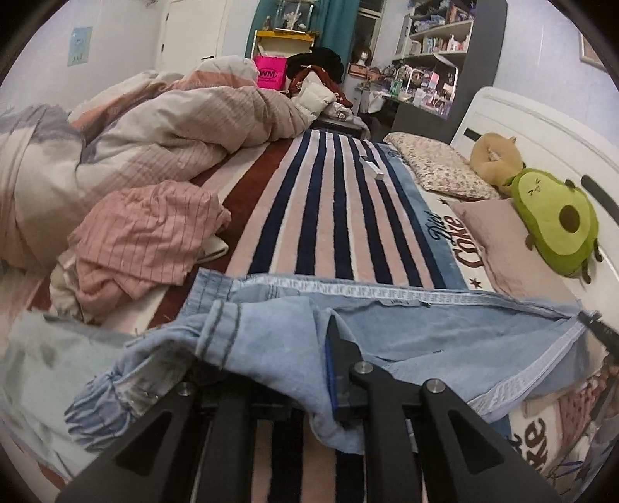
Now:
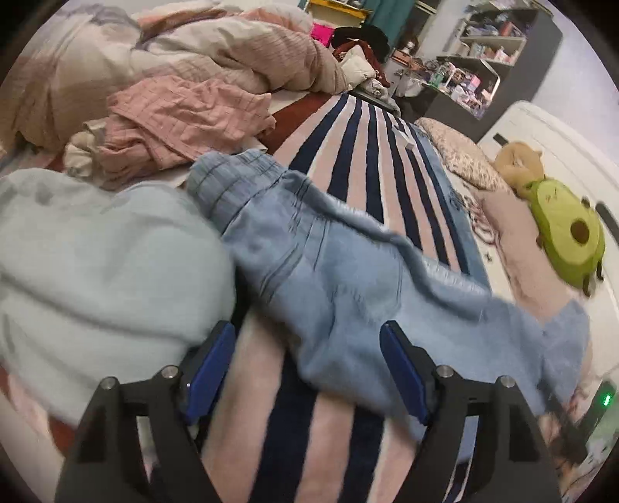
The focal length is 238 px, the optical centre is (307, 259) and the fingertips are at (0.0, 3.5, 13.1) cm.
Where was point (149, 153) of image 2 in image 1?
[120, 289]
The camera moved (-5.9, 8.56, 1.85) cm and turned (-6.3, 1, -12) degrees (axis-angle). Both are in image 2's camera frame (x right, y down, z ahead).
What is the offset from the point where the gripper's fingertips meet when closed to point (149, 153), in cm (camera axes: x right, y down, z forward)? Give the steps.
Same point in image 1: (120, 289)
Lens distortion: too large to triangulate
Depth: about 21.3 cm
Right of the camera: about -18.6 cm
Down from the camera: about -12.5 cm
Offset = (right, down, depth) - fingertips = (-18.6, -12.5, 21.3) - (0.0, 3.5, 13.1) = (-18.6, -16.0, 8.2) cm
Is that point where the fingertips would close? no
